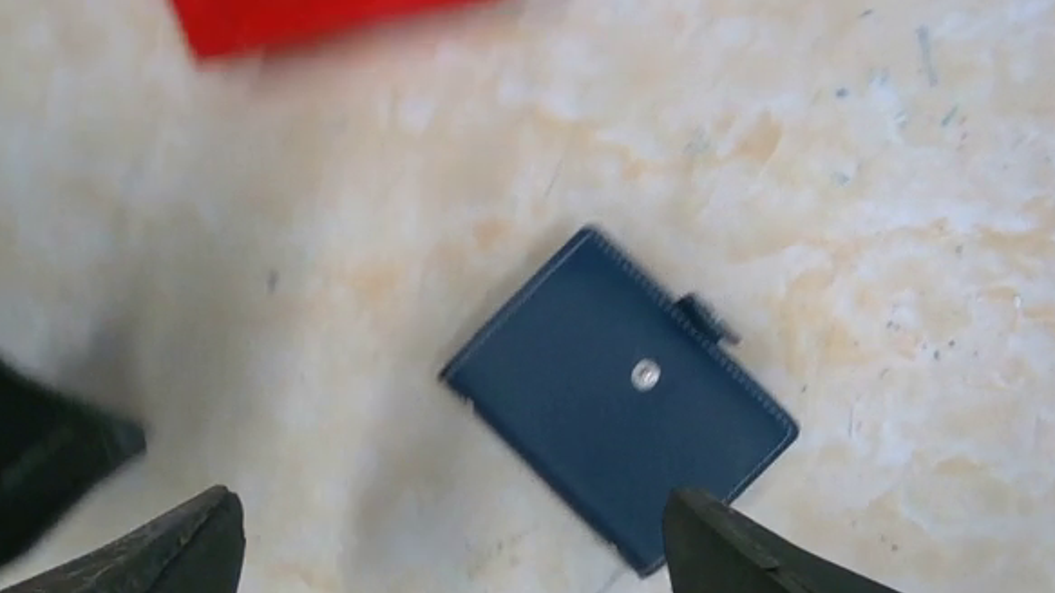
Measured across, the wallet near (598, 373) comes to 104 mm.
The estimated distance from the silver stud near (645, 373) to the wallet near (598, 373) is 16 mm.
